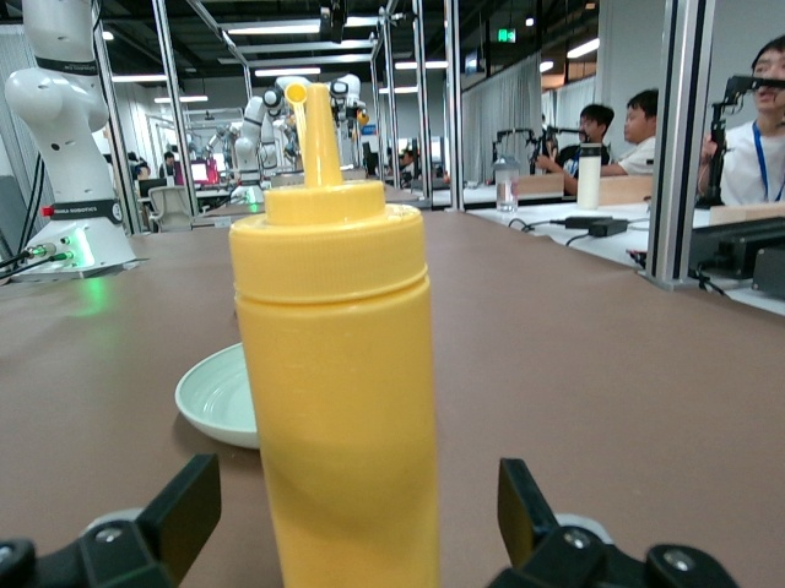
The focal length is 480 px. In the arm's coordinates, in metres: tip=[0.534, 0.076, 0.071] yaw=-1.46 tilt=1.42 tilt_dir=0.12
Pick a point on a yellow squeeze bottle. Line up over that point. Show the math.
Yellow squeeze bottle: pixel (334, 287)
Spot straight below the gripper: (364, 468)
Error right in the picture ~ -0.001 m
Error up in the picture ~ -0.019 m, after correcting for the viewing angle (in raw pixels, the point is above the landing spot)
Picture right, in the arm's axes = (cos(yaw), sin(yaw)) = (cos(-1.46), sin(-1.46)) = (0.111, -0.994)
Picture up, in the arm's axes = (-sin(yaw), cos(yaw)) = (0.994, 0.111)
Move = error right * picture right + error up * picture up = -0.001 * (0.111, -0.994) + (-0.019) * (0.994, 0.111) = (-0.019, -0.001) m
New position = tip + move = (0.534, 0.076) + (-0.019, -0.001) = (0.515, 0.075) m
Distance to move = sqrt((-0.019)**2 + (-0.001)**2) = 0.019 m
Lined up before moving (within 0.02 m)? 0.019 < 0.02, so yes
